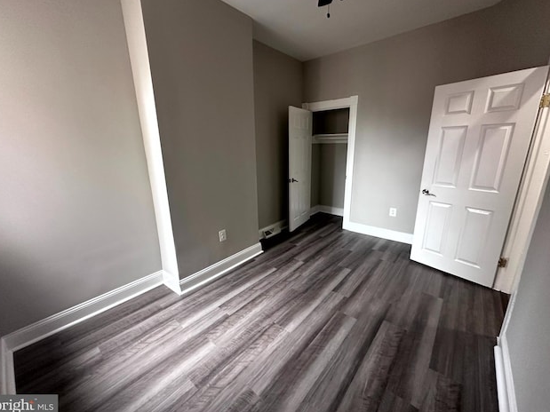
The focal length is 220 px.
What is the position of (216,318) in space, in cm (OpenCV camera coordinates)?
(-50, 96, 188)

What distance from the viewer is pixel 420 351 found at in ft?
5.10

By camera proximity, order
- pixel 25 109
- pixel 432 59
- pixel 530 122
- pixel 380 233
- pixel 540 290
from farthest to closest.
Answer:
pixel 380 233 → pixel 432 59 → pixel 530 122 → pixel 25 109 → pixel 540 290

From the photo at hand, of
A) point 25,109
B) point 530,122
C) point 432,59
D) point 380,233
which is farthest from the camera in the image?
point 380,233

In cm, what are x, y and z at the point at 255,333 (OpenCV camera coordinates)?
(-15, 99, 172)

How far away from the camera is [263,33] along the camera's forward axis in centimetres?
271

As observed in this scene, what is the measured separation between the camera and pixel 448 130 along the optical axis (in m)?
2.27

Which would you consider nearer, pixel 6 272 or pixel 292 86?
pixel 6 272

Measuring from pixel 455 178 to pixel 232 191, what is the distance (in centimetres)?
236

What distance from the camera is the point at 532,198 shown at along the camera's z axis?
1890 mm

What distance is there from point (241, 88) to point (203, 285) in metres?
2.18

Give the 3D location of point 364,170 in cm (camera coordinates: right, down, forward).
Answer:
(139, -54, 340)

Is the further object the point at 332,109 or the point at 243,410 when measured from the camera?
the point at 332,109

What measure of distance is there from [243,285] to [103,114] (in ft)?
6.50

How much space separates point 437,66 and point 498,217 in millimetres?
1846

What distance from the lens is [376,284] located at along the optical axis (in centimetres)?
231

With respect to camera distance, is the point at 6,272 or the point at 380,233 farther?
the point at 380,233

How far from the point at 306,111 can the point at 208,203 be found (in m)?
2.37

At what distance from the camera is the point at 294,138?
3.43 metres

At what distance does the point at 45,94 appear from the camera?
1.50 meters

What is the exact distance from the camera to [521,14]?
2.02 m

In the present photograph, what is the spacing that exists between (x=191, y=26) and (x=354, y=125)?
7.99ft

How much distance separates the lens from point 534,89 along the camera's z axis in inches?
70.6
